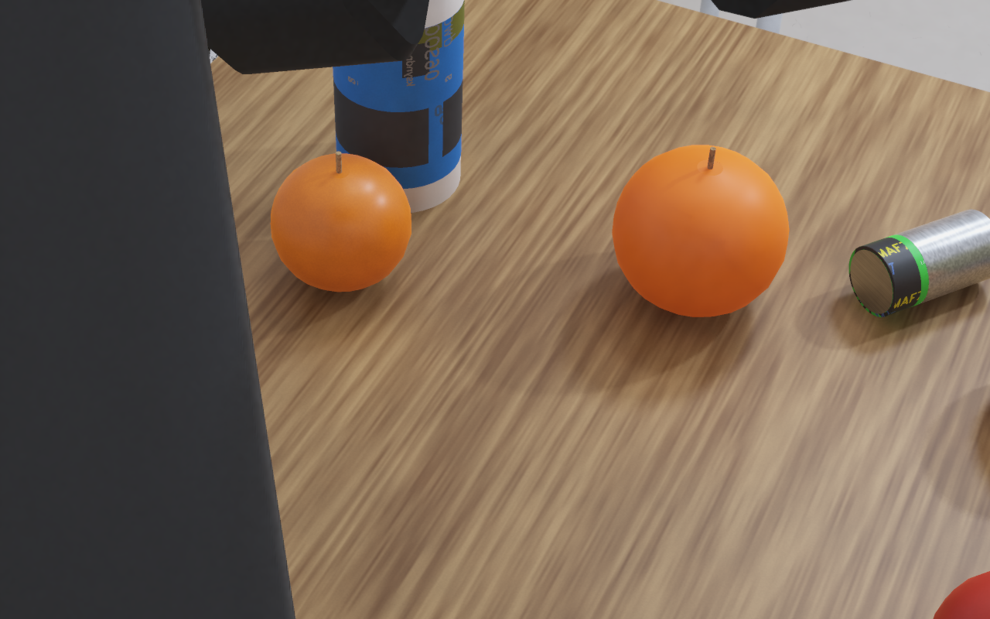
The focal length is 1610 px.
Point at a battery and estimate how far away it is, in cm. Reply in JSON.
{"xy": [921, 263], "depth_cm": 70.7}
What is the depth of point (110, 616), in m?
0.278
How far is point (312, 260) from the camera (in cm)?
69.1
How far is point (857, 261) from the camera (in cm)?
72.1
